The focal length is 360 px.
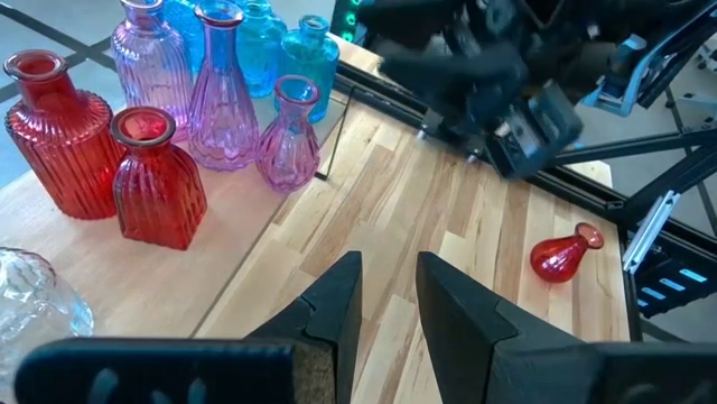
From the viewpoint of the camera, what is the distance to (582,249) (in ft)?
1.69

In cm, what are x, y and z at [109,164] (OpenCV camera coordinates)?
(-18.5, -3.0, 26.4)

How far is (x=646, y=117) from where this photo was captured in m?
2.96

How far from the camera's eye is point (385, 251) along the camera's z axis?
527 mm

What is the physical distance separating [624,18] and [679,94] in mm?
4232

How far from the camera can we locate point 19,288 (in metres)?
0.19

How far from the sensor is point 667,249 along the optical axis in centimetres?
68.9

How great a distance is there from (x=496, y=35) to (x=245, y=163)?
0.25 meters

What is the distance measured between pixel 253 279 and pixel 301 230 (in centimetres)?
9.7

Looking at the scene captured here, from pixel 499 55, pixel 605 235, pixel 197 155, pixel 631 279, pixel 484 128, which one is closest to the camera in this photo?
pixel 499 55

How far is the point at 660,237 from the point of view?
682 mm

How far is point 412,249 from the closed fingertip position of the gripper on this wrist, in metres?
0.44

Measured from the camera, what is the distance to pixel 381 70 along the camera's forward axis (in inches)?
7.92

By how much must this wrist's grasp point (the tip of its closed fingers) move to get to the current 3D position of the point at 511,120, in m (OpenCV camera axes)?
(0.083, -0.071, 0.114)

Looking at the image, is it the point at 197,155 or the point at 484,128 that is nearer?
the point at 484,128

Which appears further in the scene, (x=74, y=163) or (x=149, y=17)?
(x=149, y=17)

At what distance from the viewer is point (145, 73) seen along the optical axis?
30.6 centimetres

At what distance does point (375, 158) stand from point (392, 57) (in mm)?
439

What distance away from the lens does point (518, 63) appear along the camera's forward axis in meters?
0.20

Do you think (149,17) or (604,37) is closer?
(604,37)

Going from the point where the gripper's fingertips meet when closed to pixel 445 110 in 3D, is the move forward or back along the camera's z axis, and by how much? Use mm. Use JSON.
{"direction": "forward", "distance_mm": 122}

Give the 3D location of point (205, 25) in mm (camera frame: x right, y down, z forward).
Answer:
(-112, -130, 260)

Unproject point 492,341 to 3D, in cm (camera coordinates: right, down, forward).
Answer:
(2.2, 2.3, 6.1)

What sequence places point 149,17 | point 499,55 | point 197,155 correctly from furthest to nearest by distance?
point 197,155 → point 149,17 → point 499,55

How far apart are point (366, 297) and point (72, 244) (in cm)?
31.8

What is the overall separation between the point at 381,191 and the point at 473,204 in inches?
6.58

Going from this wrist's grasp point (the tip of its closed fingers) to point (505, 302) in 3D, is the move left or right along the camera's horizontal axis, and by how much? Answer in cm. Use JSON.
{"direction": "right", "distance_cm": 2.0}
